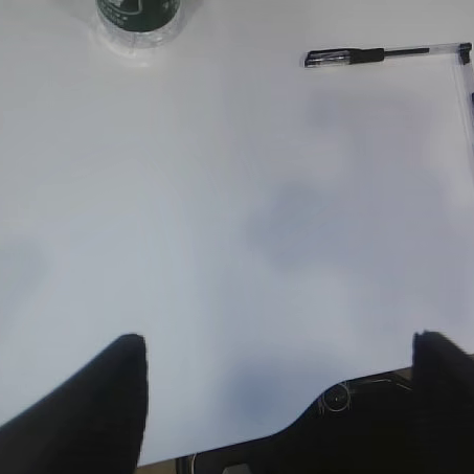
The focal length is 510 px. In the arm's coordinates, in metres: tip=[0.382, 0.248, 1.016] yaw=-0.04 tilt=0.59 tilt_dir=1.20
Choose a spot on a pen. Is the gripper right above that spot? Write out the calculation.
Pen: at (332, 57)
Going straight down, the gripper lands at: (199, 344)
Offset right in the picture: about 0.097 m
Offset up in the picture: about 0.225 m
Picture right, in the arm's axes = (cos(yaw), sin(yaw)) = (cos(-0.04), sin(-0.04)) = (0.999, -0.040)
Picture up, in the arm's axes = (-sin(yaw), cos(yaw)) = (0.040, 0.999)
Move = offset right * picture right + offset up * picture up = 0.097 * (0.999, -0.040) + 0.225 * (0.040, 0.999) = (0.106, 0.221) m
Target = tip + move = (0.382, 0.248) + (0.106, 0.221) = (0.488, 0.469) m
Distance to move = sqrt(0.106^2 + 0.221^2) = 0.245 m
Lined up (within 0.02 m)? 0.245 >= 0.02, so no
